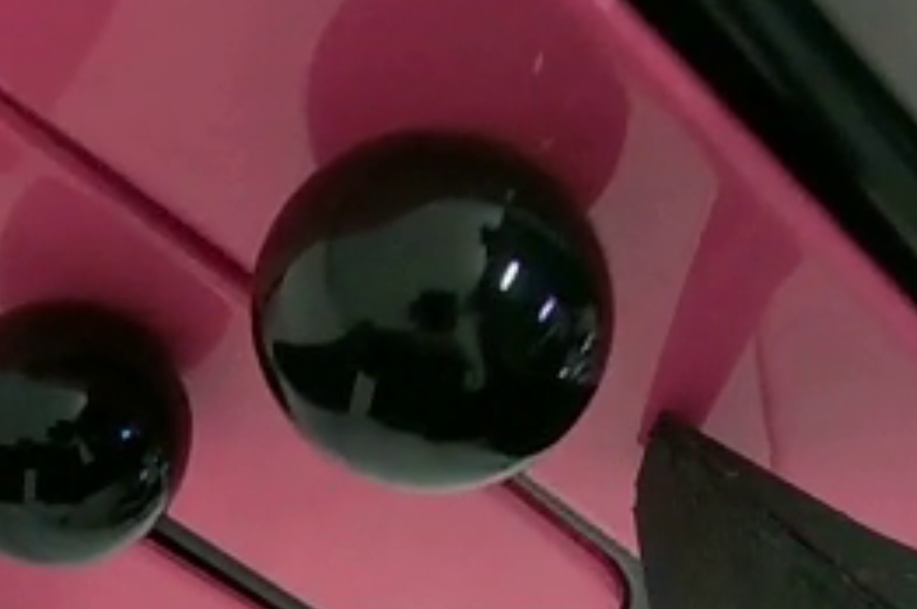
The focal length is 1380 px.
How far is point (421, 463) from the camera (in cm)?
11.3
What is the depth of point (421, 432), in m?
0.111
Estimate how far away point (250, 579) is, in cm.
20.9
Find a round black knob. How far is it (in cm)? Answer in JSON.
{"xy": [432, 285], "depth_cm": 10.8}
